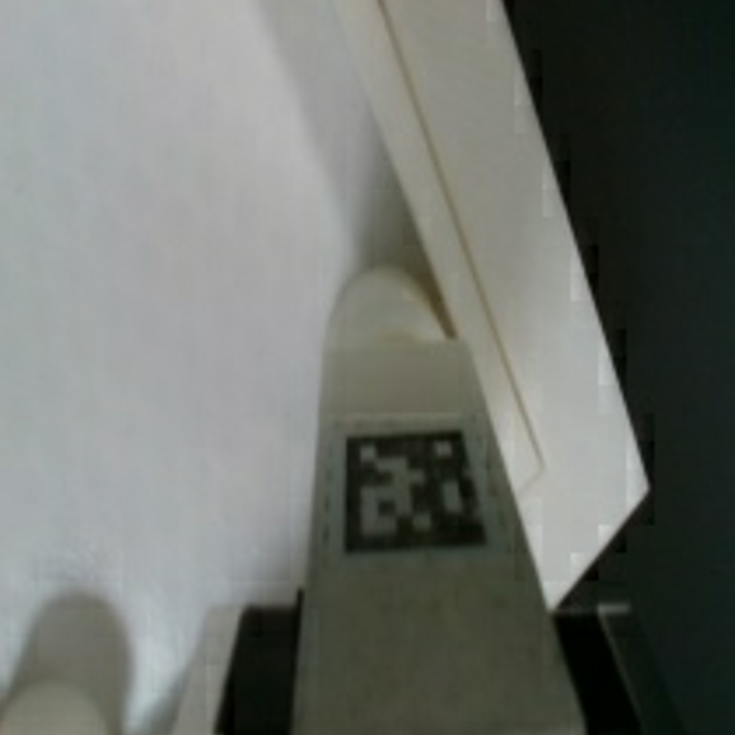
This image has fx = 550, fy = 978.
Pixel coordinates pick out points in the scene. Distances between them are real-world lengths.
Q1. Pixel (243, 285) to pixel (306, 432), how far?
A1. 2.8 centimeters

Q2. What's the straight distance from pixel (495, 208) over to pixel (15, 712)?
A2. 14.1 centimeters

Q3. What's the distance to pixel (243, 285) from the camera position?
A3. 14.1 centimeters

